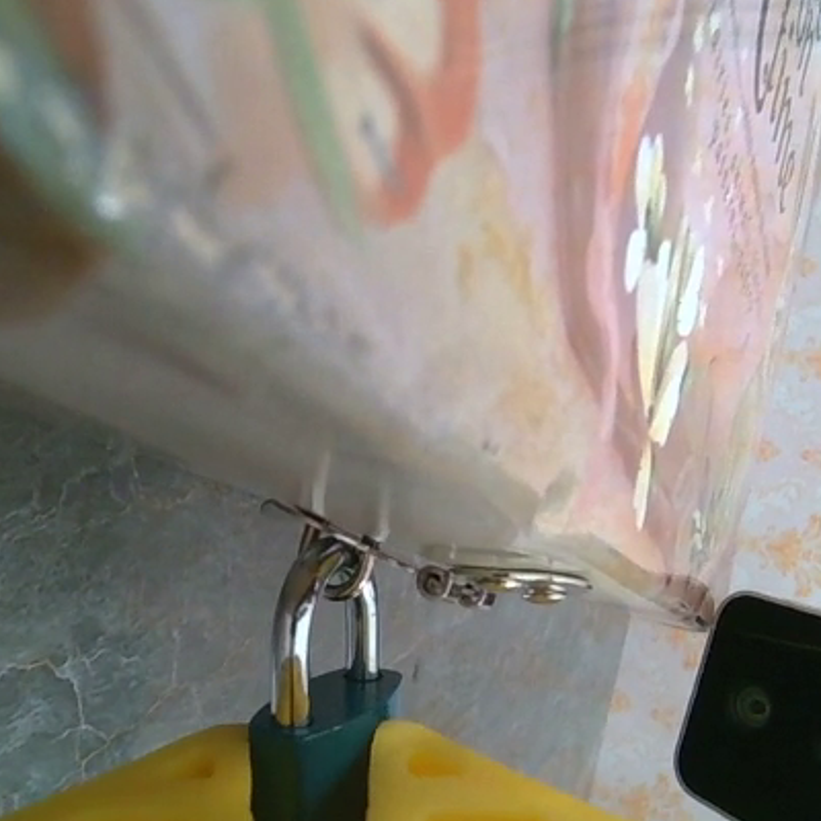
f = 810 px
**Question:** Which way and how far, on each of its three axes, should the hand travel to reach the padlock at pixel x=313, y=733?
**Answer:** Right 0.000 metres, up 0.012 metres, back 0.007 metres

